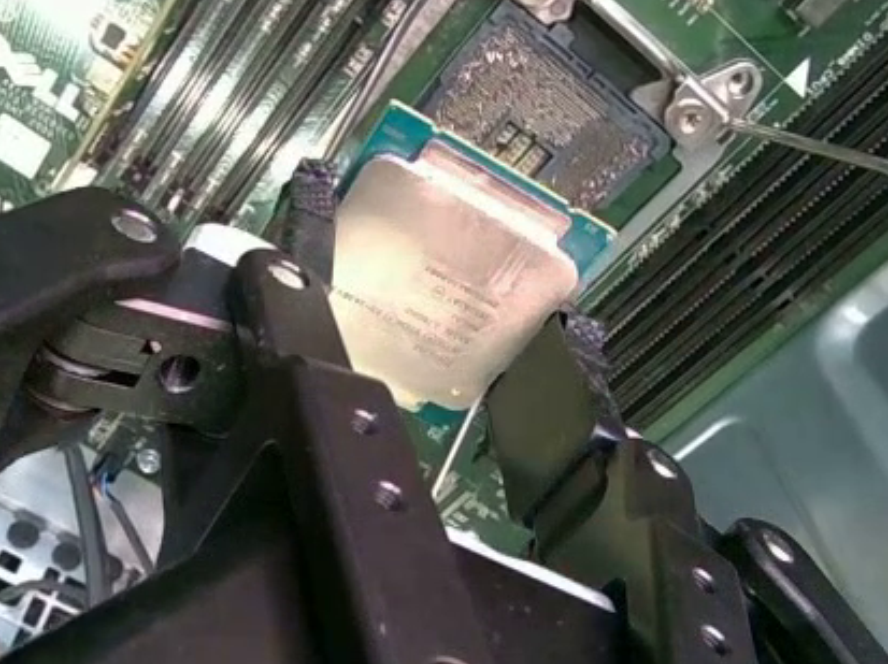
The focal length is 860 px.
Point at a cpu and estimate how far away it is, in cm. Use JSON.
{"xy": [459, 258], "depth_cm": 14.3}
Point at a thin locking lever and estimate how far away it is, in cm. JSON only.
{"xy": [884, 162], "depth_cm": 18.0}
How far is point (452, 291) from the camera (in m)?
0.147
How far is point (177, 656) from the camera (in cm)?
6.1
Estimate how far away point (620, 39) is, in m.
0.183
